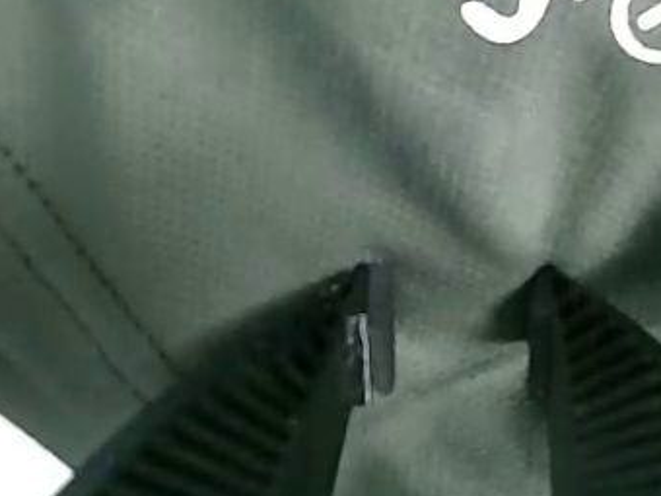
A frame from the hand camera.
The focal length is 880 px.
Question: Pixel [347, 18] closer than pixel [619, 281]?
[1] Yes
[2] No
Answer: 1

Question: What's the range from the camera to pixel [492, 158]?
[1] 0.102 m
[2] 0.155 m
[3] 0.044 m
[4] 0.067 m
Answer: 1

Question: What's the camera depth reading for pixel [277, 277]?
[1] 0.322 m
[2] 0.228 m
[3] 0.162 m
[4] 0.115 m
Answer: 4

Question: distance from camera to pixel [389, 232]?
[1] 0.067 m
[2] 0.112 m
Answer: 2

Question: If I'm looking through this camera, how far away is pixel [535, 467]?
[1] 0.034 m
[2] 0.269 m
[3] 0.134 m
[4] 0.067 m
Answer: 3

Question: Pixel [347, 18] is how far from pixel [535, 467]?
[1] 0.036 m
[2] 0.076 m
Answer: 2

